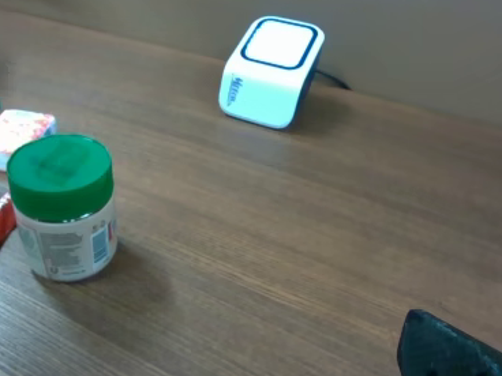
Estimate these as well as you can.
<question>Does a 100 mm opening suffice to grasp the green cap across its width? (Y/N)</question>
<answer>Y</answer>
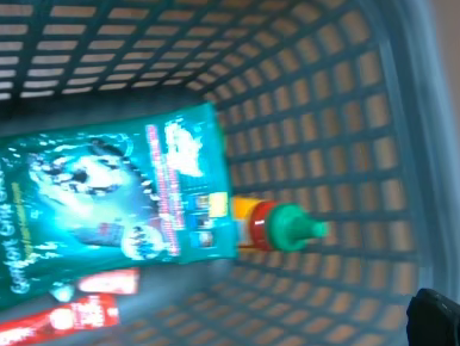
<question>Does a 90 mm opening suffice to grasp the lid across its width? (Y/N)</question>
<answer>Y</answer>
